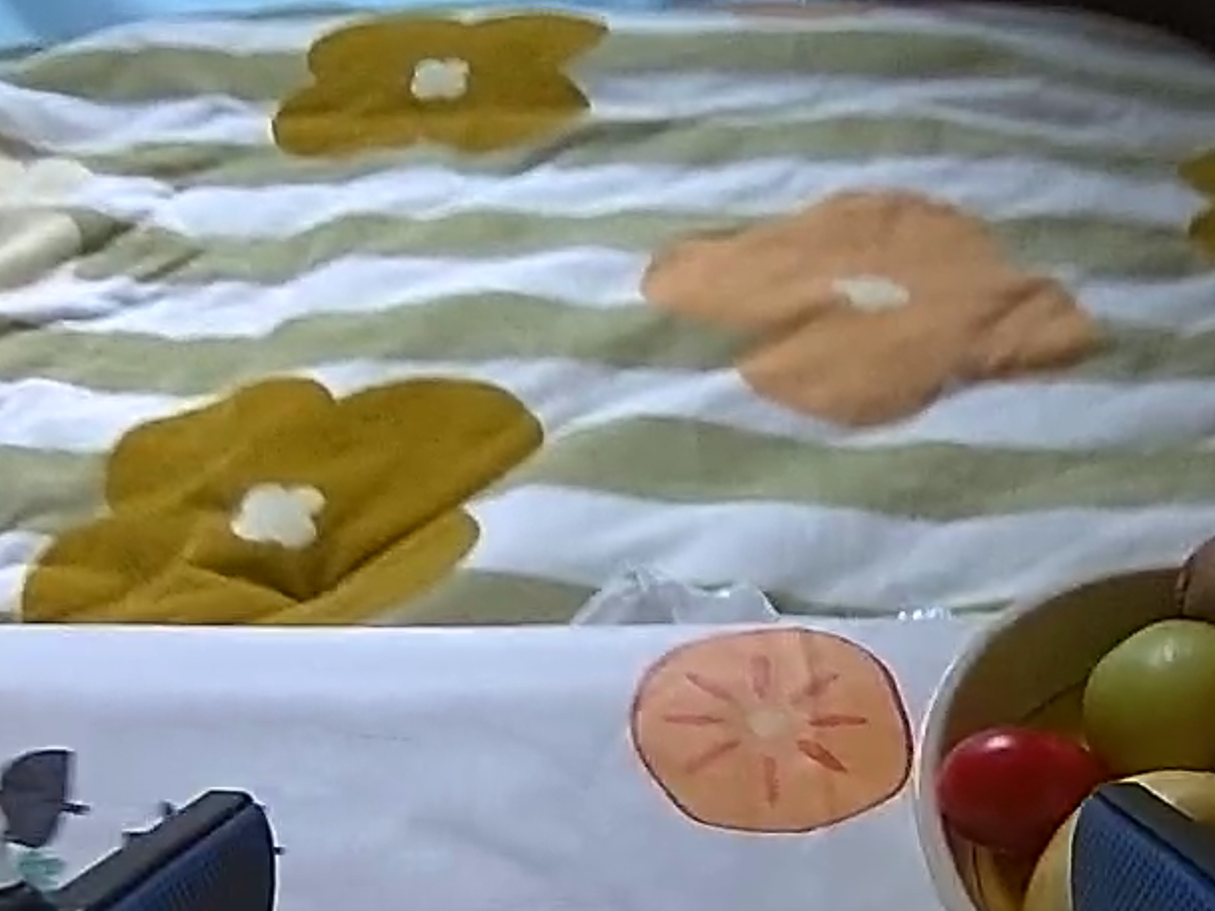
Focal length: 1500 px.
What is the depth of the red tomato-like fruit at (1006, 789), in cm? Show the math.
Physical size ≈ 3.6 cm
Opposite edges: (962, 837), (1058, 733)
Apparent size = √((1058 − 962)² + (837 − 733)²) = 142 px
Distance = focal length × physical size / apparent size = 1500 × 3.6 / 142 = 38.0 cm
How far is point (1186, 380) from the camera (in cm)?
90.9
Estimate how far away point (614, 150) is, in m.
1.131
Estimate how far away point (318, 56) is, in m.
1.249
